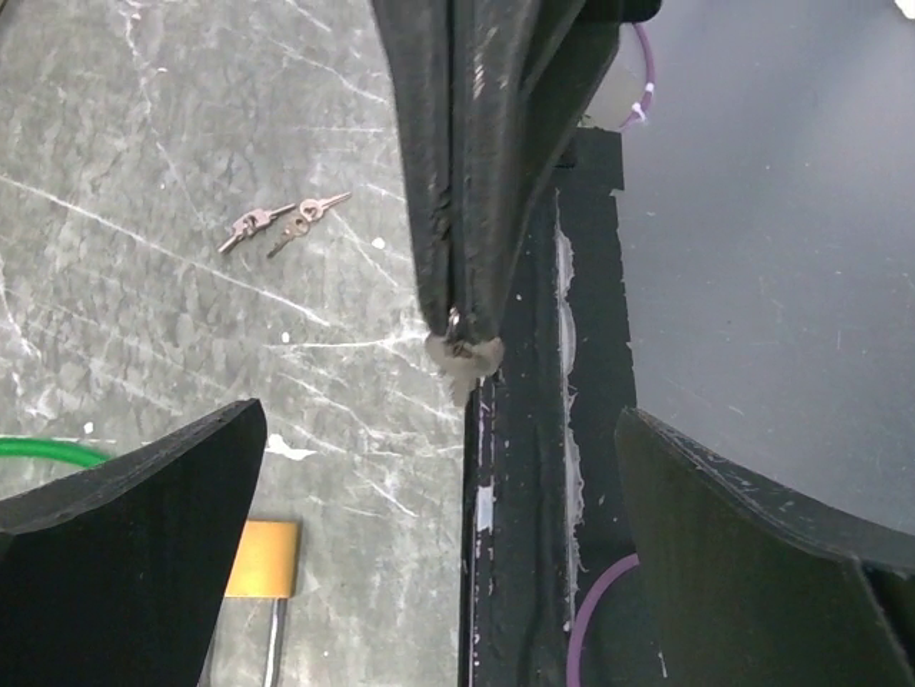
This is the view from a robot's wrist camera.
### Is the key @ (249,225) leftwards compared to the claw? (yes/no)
yes

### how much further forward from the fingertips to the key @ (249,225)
298 mm

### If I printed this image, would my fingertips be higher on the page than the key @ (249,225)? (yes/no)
no

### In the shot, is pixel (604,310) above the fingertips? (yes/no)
yes

